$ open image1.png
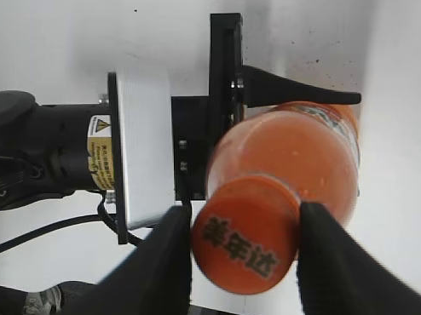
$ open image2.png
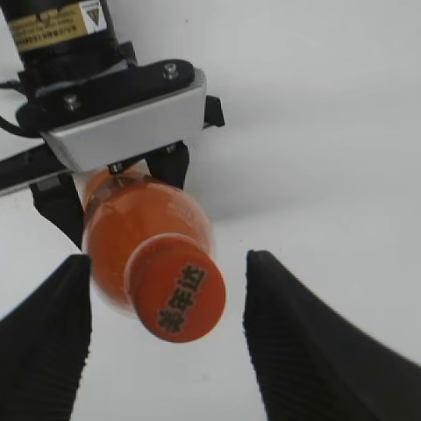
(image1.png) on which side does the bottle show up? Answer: Right
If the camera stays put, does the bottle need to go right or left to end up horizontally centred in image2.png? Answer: Right
